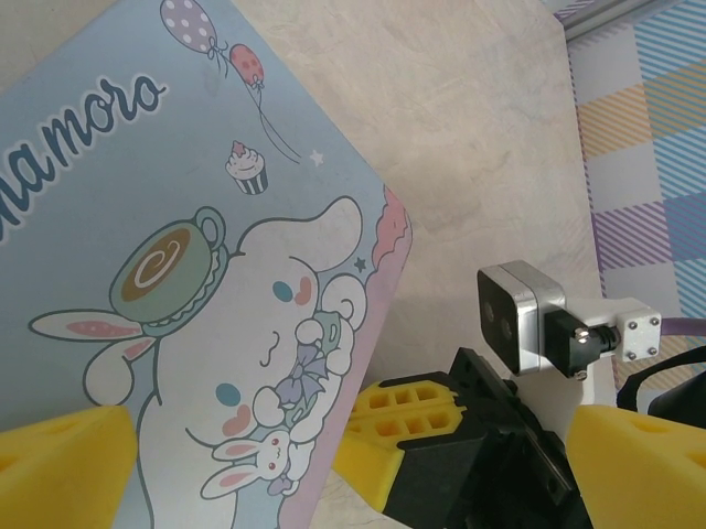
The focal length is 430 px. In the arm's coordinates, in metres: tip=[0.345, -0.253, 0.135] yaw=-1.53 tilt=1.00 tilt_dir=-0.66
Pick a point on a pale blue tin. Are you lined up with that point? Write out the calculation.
Pale blue tin: pixel (200, 220)
Where the gripper would land if lowered straight down: (246, 416)
Gap right in the picture: about -0.020 m
Gap up in the picture: about 0.052 m
Picture right, in the arm's axes = (cos(yaw), sin(yaw)) = (cos(-1.53), sin(-1.53)) = (0.041, -0.999)
Picture up, in the arm's axes = (-sin(yaw), cos(yaw)) = (0.999, 0.041)
Move = gap right * picture right + gap up * picture up = -0.020 * (0.041, -0.999) + 0.052 * (0.999, 0.041) = (0.051, 0.022) m
Goal = tip + move = (0.345, -0.253) + (0.051, 0.022) = (0.396, -0.231) m
Distance to move = sqrt(0.051^2 + 0.022^2) = 0.056 m
Lined up (within 0.02 m)? 0.056 >= 0.02, so no
